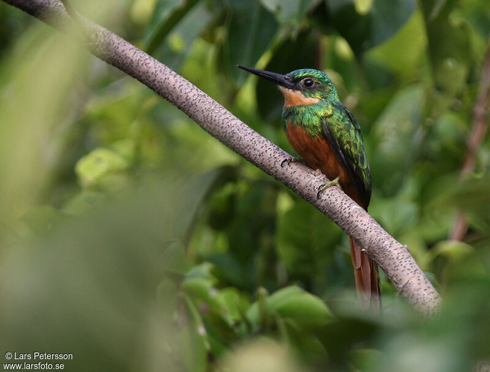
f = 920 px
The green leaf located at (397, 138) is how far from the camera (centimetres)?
72.7 centimetres.
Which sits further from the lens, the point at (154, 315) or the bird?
The bird.
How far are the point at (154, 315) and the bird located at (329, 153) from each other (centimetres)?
40.9 centimetres.
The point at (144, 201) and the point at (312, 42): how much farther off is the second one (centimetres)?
41.6 centimetres.
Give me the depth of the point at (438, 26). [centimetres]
71.9 centimetres.
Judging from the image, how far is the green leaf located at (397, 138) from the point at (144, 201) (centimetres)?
41.9 centimetres.
